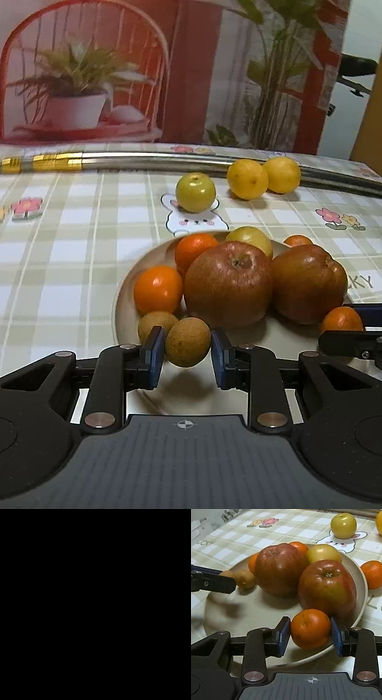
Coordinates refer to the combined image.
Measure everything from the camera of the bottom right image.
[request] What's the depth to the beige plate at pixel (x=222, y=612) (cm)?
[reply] 22.5
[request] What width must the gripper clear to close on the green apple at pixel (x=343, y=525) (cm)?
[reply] 4.8
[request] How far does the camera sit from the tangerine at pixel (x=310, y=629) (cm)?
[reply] 13.1
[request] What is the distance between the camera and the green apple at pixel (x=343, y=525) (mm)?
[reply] 322
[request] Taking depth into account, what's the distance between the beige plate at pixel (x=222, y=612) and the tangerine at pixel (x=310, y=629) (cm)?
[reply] 14.8
